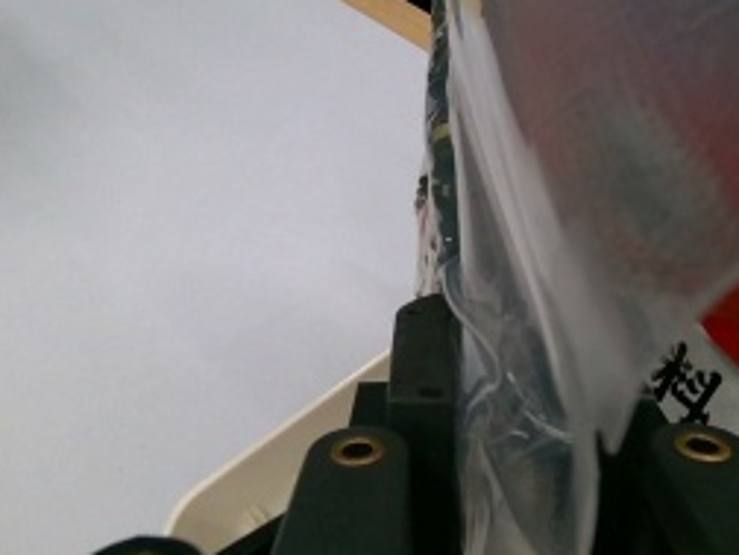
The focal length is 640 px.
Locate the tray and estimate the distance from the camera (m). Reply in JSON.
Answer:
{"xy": [259, 485], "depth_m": 0.259}

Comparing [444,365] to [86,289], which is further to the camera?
[86,289]

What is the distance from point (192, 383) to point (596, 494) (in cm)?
27.8

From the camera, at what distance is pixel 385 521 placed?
2.35 inches

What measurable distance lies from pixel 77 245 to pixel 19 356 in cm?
7.7

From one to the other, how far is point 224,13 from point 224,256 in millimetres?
284

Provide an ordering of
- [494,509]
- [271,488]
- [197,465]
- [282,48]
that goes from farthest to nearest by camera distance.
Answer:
[282,48] > [197,465] > [271,488] > [494,509]

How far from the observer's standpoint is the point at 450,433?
7.8 centimetres

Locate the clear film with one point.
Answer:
(523, 450)

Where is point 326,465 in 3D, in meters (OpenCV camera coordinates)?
(-0.004, 0.020, 0.069)

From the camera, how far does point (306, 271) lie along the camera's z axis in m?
0.377

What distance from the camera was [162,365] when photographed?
33.5 cm

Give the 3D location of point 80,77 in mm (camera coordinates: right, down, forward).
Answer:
(-210, -146, 499)

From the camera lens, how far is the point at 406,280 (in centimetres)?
37.3

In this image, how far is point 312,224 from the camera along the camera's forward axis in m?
0.402

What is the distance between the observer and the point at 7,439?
309mm

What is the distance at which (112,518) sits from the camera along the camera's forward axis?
28.4cm

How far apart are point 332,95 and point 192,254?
180 millimetres

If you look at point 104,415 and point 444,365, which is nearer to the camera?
point 444,365
